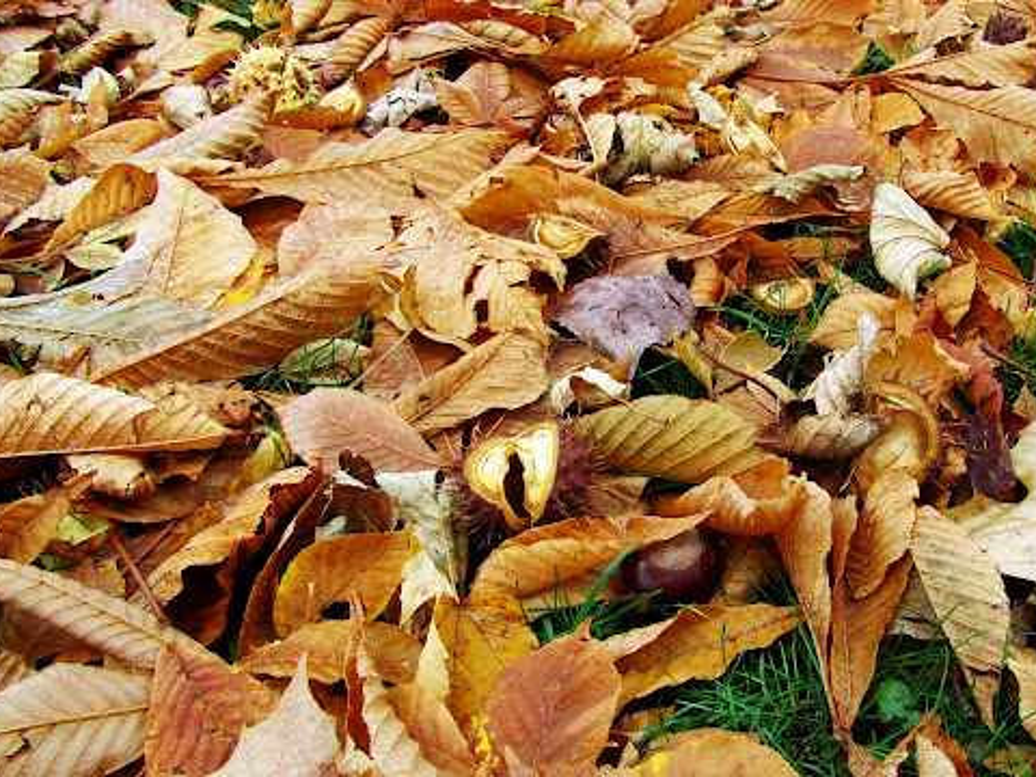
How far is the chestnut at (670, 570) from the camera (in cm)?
37.3
